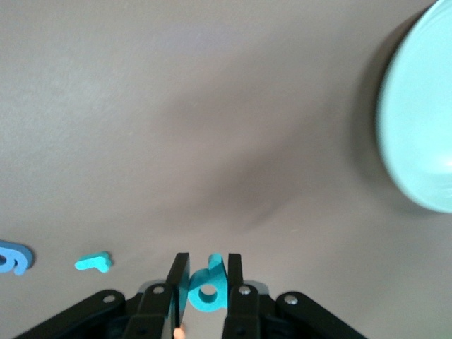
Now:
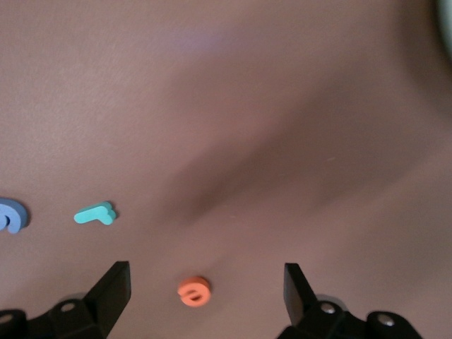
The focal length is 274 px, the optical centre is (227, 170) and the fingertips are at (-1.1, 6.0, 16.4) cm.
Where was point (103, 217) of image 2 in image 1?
[100, 266]
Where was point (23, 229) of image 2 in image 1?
[28, 272]
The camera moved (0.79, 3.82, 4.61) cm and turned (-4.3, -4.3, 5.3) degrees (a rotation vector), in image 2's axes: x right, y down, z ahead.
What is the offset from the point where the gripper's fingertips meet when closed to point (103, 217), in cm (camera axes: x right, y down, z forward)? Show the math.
In image 1: (100, 266)
Lens distortion: small
With the camera's turn undone = (100, 266) rotated by (4.3, 4.3, -5.3) degrees = (135, 251)
Disparity in y = 251 - 217 = 34 px
Pixels from centre = 251 - 170 = 81 px
Depth = (focal length · move down - pixels from centre · move ahead) / disparity = (274 · 3.82 - 81 · 4.61) / 34 = (1046.68 - 373.41) / 34 = 673.27 / 34 = 19.8 cm
Right of the camera = (x - centre x) · depth / focal length = (103 - 227) · 19.8 / 274 = -9.0 cm
Down from the camera = (y - centre y) · depth / focal length = (217 - 170) · 19.8 / 274 = 3.4 cm
From the fingertips = (right, down, depth) - fingertips = (-9.0, 3.4, 19.8) - (-1.1, 6.0, 16.4) = (-7.9, -2.6, 3.4) cm
Is that point where the fingertips would close? no
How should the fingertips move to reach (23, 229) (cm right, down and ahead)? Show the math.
In image 1: (28, 272)
Lens distortion: small
With the camera's turn undone = (28, 272) rotated by (4.3, 4.3, -5.3) degrees = (71, 261)
Disparity in x = 71 - 23 = 48 px
Pixels from centre = 71 - 227 = -156 px
Depth = (focal length · move right - pixels from centre · move ahead) / disparity = (274 · 0.79 - (-156) · 4.61) / 48 = (216.46 - (-719.16)) / 48 = 935.62 / 48 = 19.5 cm
Right of the camera ≈ -14.7 cm
Down from the camera ≈ 4.2 cm
From the fingertips = (right, down, depth) - fingertips = (-14.7, 4.2, 19.5) - (-1.1, 6.0, 16.4) = (-13.6, -1.8, 3.1) cm
Is that point where the fingertips would close? no
